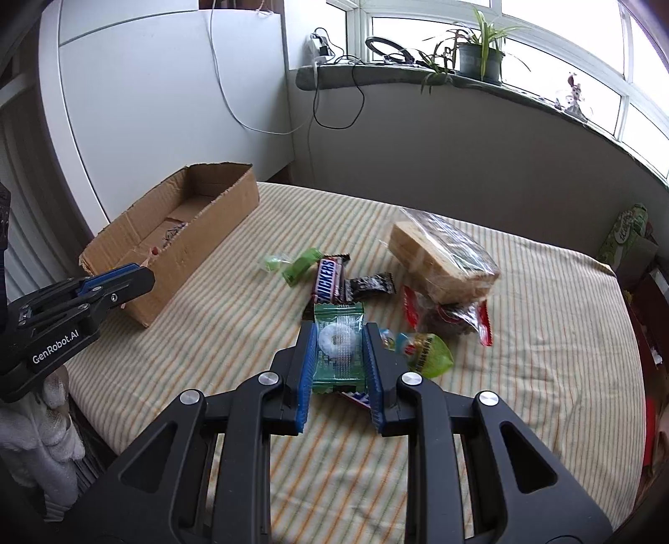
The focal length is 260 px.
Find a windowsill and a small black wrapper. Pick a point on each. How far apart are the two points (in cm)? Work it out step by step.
Windowsill: pixel (333, 76), depth ≈ 58.5 cm
Small black wrapper: pixel (379, 284), depth ≈ 25.1 cm
Difference in the image plane ≈ 54.9 cm
Depth difference = 58.5 - 25.1 = 33.4 cm
Distance = √(difference in the image plane² + depth difference²) = √(54.9² + 33.4²) = 64.3 cm
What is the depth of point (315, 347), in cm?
10.7
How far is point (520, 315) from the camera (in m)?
0.220
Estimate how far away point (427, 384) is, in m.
0.072
